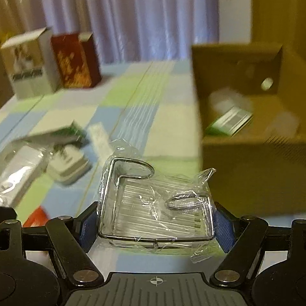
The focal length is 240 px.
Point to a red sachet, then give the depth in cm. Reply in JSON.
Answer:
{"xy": [36, 216], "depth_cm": 31.0}

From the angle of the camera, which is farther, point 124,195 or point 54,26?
point 54,26

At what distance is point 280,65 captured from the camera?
18.02 inches

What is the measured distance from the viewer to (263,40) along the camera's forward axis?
2.122 ft

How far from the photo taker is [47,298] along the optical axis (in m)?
0.047

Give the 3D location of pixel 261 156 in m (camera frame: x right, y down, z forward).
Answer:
(0.107, 0.004, 0.221)

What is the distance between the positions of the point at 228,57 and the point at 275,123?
171 millimetres

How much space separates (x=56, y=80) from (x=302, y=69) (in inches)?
24.97

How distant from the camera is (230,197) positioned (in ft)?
0.867

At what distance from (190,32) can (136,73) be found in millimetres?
960

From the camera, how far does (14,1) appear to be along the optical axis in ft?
4.335

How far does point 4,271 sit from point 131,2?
5.385 ft

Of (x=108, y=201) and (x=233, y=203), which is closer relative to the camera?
(x=108, y=201)

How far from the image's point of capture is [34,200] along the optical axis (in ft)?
1.167

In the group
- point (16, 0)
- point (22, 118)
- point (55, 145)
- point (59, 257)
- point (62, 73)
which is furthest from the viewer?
point (16, 0)

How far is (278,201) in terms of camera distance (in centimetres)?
26.3

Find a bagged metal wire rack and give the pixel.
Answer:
(153, 203)

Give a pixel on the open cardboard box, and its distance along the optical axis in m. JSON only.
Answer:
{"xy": [283, 158], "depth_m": 0.219}

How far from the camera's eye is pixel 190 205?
12.6 cm

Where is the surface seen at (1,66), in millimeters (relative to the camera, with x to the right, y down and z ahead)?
(-934, -530, 1203)
